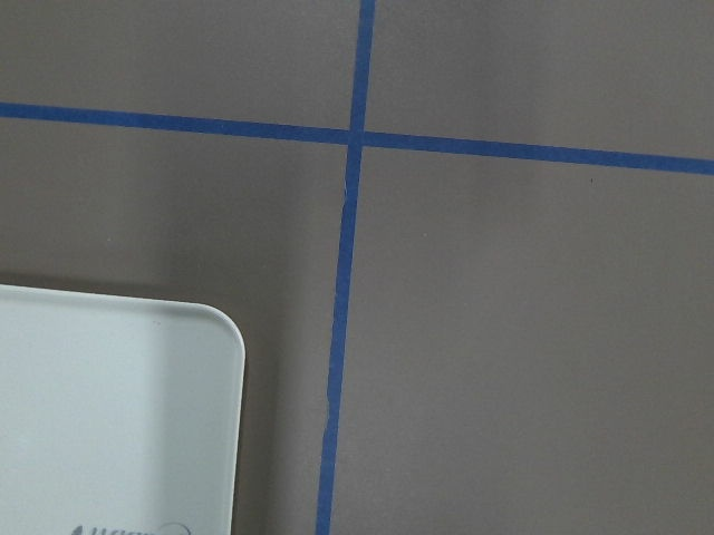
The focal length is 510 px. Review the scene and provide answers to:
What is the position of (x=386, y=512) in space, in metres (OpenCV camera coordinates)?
(0.021, 0.178, 0.371)

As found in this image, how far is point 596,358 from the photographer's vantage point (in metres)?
0.363

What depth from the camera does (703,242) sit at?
0.359 metres

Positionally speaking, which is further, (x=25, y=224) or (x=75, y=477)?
(x=25, y=224)

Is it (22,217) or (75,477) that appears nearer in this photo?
(75,477)

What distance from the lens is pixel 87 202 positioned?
37.9 centimetres

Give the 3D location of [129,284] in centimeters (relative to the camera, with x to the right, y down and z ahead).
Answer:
(-16.7, 1.4, 37.8)

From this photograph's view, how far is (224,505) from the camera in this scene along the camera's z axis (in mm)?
356

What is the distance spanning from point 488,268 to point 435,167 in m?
0.081

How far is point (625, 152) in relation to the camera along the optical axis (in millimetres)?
362

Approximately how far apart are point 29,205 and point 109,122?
0.287 feet

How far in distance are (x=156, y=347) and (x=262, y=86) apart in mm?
200

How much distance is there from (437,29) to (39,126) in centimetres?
30.0

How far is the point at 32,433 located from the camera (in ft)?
1.170

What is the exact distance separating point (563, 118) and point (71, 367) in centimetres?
38.5

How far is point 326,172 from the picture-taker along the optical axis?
1.214 ft

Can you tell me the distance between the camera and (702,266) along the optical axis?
35.9 cm

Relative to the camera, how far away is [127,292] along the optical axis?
0.377 meters

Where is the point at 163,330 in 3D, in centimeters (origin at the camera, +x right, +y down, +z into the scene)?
(-13.3, 4.5, 35.4)
